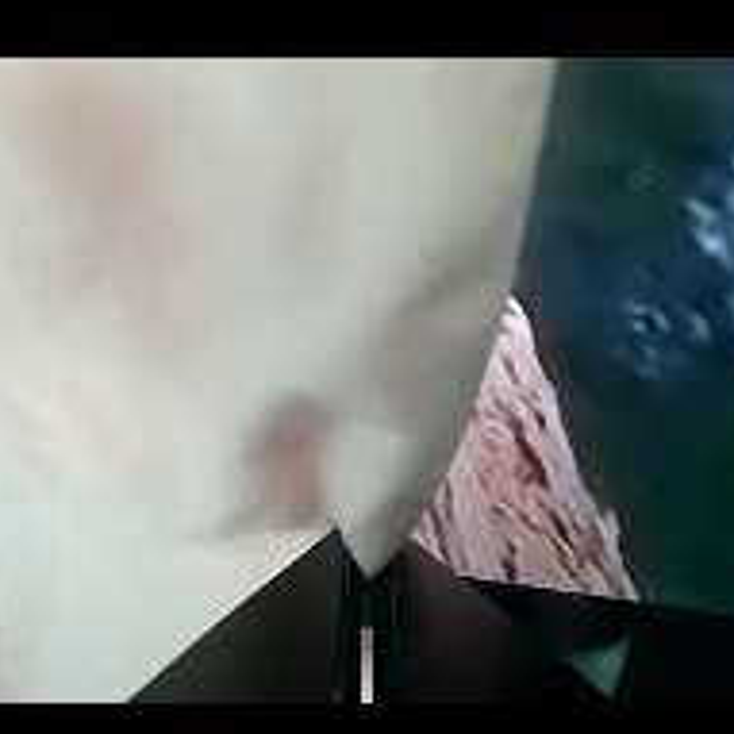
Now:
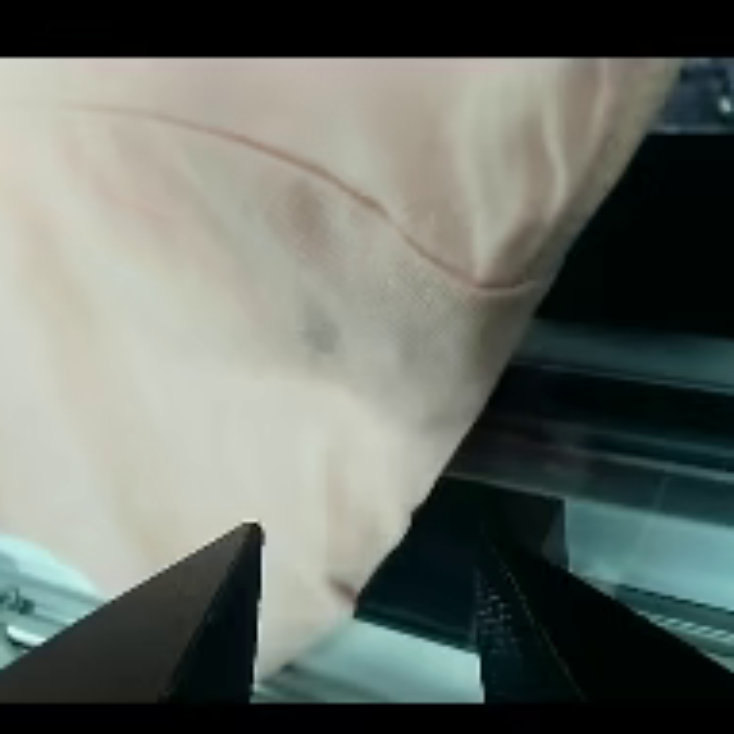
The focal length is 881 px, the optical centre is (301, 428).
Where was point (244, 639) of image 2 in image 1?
on the gripper
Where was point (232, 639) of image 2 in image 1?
on the gripper
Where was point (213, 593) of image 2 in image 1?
on the gripper
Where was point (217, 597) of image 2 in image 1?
on the gripper
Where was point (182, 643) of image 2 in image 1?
on the gripper
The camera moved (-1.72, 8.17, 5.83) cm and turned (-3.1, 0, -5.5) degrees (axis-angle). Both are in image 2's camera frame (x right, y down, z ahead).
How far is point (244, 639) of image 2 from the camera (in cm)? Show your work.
Match in image 1: it moves with the camera, so can't triangulate
Depth ≈ 16.1 cm
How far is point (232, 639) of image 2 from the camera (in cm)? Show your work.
Match in image 1: it moves with the camera, so can't triangulate
Depth ≈ 15.2 cm
